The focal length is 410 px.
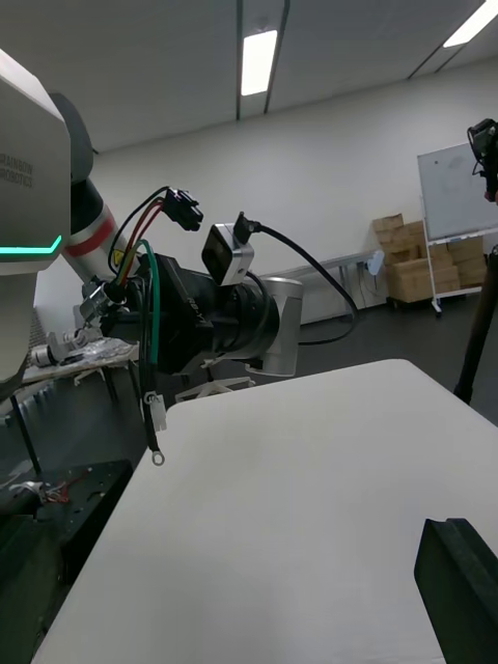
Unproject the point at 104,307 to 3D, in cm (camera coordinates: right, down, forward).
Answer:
(-11.2, -2.1, 33.0)

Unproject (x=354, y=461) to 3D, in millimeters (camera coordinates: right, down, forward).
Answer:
(198, 229, 726)

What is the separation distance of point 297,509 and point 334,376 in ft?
1.988

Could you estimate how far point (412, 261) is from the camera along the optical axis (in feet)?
15.748

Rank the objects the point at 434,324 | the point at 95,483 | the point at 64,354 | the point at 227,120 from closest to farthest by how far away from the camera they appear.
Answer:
1. the point at 95,483
2. the point at 64,354
3. the point at 434,324
4. the point at 227,120

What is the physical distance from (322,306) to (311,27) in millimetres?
2968

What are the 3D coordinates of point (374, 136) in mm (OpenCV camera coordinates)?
(1550, -2334, 4799)

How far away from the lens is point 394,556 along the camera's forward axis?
49.6 cm

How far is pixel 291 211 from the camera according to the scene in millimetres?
4935

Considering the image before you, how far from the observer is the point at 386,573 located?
18.69 inches

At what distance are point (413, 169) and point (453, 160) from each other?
2.761ft

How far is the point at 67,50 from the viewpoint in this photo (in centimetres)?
283.3

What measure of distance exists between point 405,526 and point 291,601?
0.605ft

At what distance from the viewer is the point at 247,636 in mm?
436

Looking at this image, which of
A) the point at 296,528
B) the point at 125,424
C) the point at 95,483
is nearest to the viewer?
the point at 296,528

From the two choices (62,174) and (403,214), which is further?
(403,214)

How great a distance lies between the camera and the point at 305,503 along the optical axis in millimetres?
640

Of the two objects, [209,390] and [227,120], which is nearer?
[209,390]

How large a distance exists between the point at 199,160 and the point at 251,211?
2.809 feet

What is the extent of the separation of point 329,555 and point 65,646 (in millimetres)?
336

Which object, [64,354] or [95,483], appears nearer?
[95,483]

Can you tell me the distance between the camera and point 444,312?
453.0 centimetres

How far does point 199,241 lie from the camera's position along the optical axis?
494.4cm
